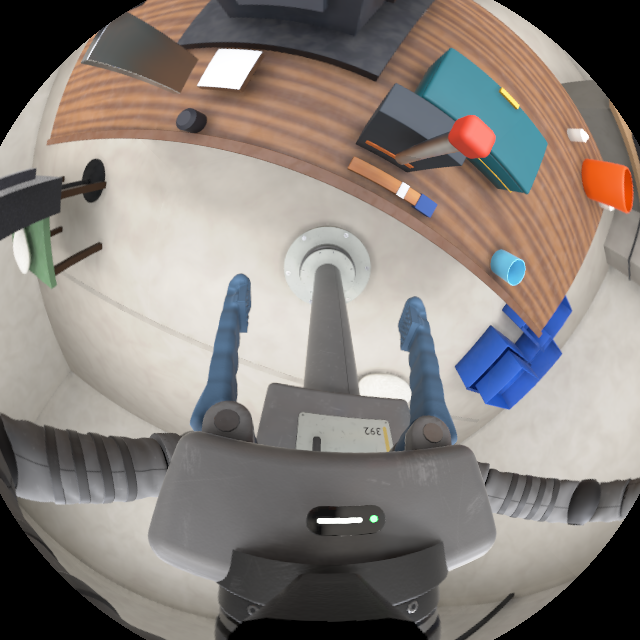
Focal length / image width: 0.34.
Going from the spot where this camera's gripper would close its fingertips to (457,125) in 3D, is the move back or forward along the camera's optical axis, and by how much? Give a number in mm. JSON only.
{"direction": "back", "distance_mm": 75}

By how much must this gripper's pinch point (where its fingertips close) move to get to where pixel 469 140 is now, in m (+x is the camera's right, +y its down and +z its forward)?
(0.106, -0.120, -0.078)

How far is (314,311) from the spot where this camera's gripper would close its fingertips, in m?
0.64

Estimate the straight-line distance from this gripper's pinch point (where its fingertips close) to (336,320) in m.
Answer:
0.55

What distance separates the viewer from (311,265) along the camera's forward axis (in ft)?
3.98

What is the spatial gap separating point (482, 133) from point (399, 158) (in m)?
0.19

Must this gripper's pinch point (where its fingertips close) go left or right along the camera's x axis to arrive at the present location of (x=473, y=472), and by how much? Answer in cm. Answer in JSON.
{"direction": "right", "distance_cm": 4.1}

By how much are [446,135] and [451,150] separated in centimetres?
1.6

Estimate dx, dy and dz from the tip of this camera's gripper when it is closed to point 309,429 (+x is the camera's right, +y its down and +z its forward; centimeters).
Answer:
(-2.5, 20.6, 17.4)

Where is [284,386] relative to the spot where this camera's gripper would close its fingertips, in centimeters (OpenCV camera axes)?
(-7.8, 14.8, 24.4)

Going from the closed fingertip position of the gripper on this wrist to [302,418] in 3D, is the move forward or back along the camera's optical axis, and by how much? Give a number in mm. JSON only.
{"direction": "forward", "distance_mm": 190}

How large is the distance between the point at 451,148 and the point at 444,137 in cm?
1.3

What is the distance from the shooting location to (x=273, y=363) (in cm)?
183.1

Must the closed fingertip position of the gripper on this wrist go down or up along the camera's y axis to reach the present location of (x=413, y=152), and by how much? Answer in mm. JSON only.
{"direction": "up", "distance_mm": 193}

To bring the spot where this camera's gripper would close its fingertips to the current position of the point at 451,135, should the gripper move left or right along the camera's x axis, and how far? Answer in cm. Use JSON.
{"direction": "right", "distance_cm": 10.0}

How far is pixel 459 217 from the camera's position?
46.0cm

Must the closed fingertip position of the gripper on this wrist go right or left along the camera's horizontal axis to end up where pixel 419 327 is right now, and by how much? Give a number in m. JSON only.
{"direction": "right", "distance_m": 0.061}

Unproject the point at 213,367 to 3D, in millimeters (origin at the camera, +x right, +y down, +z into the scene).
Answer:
(-47, 21, 87)

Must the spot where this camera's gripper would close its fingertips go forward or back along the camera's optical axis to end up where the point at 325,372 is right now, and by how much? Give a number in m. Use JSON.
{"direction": "forward", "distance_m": 0.349}

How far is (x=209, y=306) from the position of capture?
1.53 meters
